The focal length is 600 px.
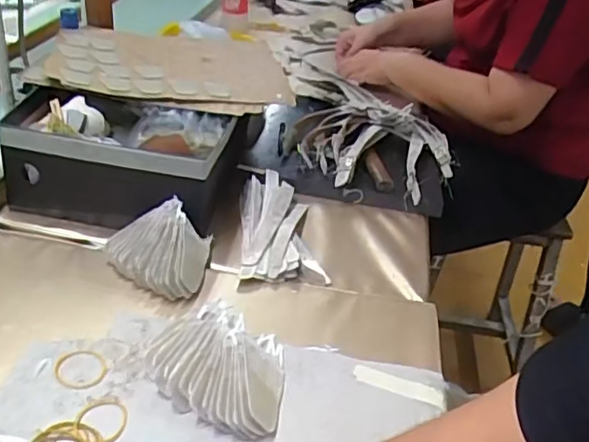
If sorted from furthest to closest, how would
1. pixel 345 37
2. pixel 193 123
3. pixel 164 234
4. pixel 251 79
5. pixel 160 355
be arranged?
pixel 345 37 → pixel 251 79 → pixel 193 123 → pixel 164 234 → pixel 160 355

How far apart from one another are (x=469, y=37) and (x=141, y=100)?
66.6 cm

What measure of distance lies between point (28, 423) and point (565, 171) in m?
1.02

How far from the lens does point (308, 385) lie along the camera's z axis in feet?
1.85

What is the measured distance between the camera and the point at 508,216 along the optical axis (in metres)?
1.18

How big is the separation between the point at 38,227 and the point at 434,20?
959 millimetres

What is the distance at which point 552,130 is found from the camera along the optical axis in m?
1.07

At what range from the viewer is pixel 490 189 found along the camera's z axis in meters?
1.11

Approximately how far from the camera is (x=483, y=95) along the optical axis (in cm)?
103.8

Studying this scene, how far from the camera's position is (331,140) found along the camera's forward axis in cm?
87.9

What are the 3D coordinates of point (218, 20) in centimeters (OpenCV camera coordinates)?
(-17.2, -45.2, 136.5)

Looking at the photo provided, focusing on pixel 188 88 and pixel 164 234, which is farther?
pixel 188 88

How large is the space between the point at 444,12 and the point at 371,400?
1005 millimetres

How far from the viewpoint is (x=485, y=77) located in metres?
1.04

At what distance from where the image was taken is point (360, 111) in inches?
36.45

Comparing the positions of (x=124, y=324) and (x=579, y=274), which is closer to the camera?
(x=124, y=324)

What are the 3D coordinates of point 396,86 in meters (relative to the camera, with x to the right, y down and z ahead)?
(0.189, -0.250, 1.130)

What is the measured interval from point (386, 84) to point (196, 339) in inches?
29.32

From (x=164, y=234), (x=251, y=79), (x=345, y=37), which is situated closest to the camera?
(x=164, y=234)

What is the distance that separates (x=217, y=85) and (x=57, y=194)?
246 mm

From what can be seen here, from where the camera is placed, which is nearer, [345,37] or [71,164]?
[71,164]

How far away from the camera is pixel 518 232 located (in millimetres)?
1221

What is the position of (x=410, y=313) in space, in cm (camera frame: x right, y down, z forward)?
(12.7, 10.1, 66.0)
